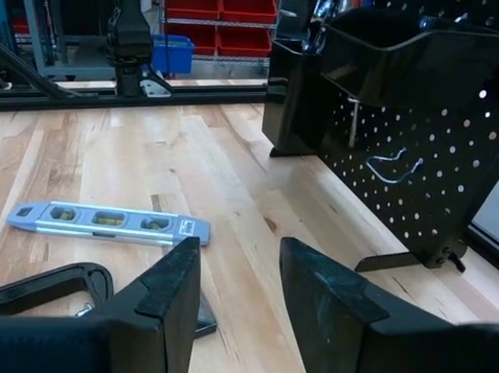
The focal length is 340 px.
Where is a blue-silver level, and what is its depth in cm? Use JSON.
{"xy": [45, 217], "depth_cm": 37.4}
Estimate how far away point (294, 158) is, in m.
0.558
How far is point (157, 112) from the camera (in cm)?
69.0
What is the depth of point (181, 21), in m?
3.193
